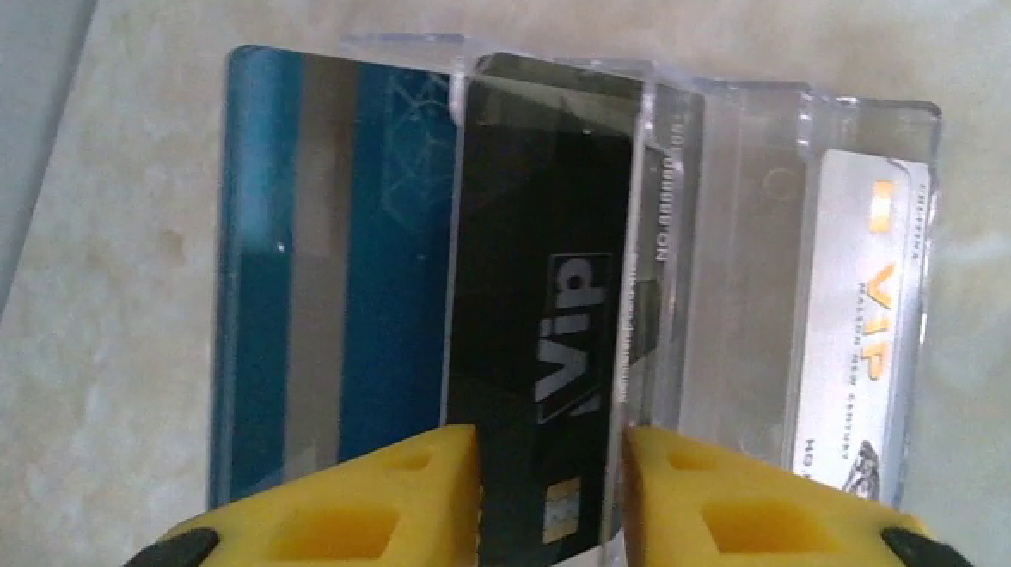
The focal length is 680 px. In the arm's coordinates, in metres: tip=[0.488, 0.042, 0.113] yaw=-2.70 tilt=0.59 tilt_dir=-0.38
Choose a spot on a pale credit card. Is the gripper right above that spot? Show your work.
Pale credit card: pixel (862, 335)
Spot straight below the gripper: (551, 460)
Error right in the picture ≈ 0.040 m
Error up in the picture ≈ 0.007 m
Picture right, in the arm's axes = (cos(yaw), sin(yaw)) = (cos(-2.70), sin(-2.70)) = (-0.904, -0.427)
Picture up, in the arm's axes = (-sin(yaw), cos(yaw)) = (0.427, -0.904)
Move = error right × picture right + error up × picture up = 0.040 × (-0.904, -0.427) + 0.007 × (0.427, -0.904) = (-0.033, -0.023) m
Goal = tip + move = (0.488, 0.042) + (-0.033, -0.023) = (0.455, 0.019) m
Distance to move = √((-0.033)² + (-0.023)²) = 0.040 m
Lined up (within 0.02 m)? 0.040 ≥ 0.02, so no
